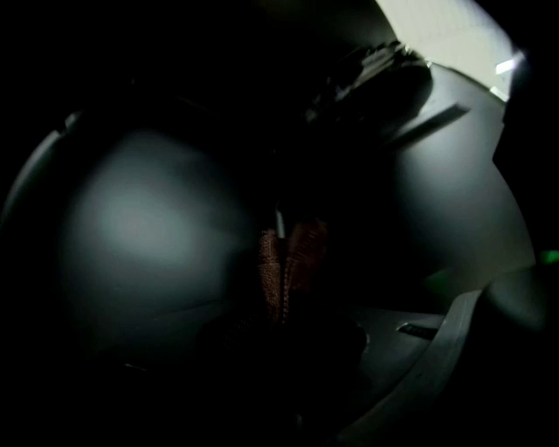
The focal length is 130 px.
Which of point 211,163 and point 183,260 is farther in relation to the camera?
point 211,163

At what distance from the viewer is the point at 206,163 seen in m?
0.13

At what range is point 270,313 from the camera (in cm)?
8.3

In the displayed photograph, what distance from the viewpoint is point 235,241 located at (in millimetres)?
133

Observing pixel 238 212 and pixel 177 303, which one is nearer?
pixel 177 303

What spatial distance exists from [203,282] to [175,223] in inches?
2.22

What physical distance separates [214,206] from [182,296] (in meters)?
0.09

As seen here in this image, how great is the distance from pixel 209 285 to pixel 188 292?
19 mm

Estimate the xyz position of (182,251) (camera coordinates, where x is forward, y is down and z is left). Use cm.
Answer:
(9.5, 2.6, 8.2)

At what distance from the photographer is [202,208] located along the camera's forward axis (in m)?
0.12

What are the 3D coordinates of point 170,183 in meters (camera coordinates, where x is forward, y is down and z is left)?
(0.101, -0.036, 0.103)

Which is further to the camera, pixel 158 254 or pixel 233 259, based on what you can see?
pixel 233 259

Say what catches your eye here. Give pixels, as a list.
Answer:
- curved grey inner wall (148, 219)

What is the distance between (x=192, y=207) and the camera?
0.11 m

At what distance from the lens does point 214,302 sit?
3.91 inches

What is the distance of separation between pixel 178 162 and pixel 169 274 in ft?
0.36

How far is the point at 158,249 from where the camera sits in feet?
0.27

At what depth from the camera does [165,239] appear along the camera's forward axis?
0.09 m
